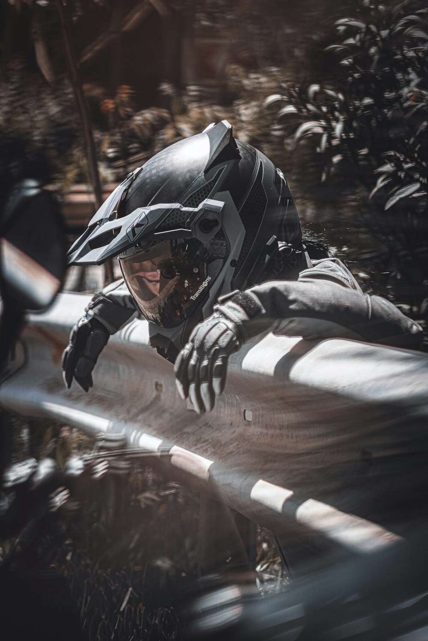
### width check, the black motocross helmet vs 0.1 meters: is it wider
Yes

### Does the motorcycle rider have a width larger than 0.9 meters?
No

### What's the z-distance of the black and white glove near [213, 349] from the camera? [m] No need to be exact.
1.05 meters

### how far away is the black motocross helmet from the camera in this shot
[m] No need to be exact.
1.19 meters

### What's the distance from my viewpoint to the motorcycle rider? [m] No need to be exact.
1.21 meters

